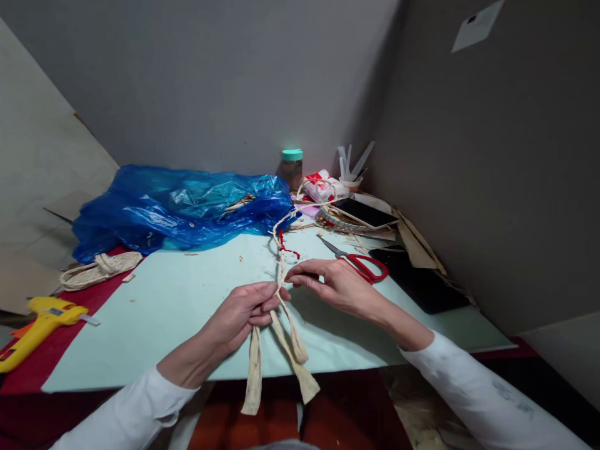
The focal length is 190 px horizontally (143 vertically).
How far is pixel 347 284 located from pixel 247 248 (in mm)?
257

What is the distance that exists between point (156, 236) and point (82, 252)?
0.447 feet

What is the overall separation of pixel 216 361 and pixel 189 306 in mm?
136

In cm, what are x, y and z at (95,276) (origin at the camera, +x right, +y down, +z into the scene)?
(-39.3, 13.0, 33.9)

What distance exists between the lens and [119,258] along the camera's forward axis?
1.224 feet

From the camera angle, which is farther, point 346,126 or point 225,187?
point 346,126

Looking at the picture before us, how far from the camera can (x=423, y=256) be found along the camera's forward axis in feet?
1.254

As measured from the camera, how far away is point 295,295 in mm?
333

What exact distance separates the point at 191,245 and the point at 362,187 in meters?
0.532

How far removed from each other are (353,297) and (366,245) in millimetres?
229

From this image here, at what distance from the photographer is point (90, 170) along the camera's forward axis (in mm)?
1206

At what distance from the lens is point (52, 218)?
108.9cm

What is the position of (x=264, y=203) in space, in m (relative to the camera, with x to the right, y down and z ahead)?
(-0.086, -0.070, 0.454)

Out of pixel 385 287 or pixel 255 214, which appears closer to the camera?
pixel 385 287

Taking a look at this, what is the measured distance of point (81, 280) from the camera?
0.330m

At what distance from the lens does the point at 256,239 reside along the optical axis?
0.451 m

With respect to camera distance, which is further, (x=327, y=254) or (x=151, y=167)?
(x=151, y=167)

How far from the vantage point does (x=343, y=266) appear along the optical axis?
248 mm

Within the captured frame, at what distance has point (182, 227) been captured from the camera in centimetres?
41.2

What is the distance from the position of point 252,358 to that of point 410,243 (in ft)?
1.208

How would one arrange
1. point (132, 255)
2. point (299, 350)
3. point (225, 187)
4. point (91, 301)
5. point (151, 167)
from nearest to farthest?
point (299, 350) < point (91, 301) < point (132, 255) < point (225, 187) < point (151, 167)

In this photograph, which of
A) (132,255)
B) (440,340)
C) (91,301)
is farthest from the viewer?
(132,255)

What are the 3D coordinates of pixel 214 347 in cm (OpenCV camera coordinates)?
(-9.5, 18.0, 20.9)
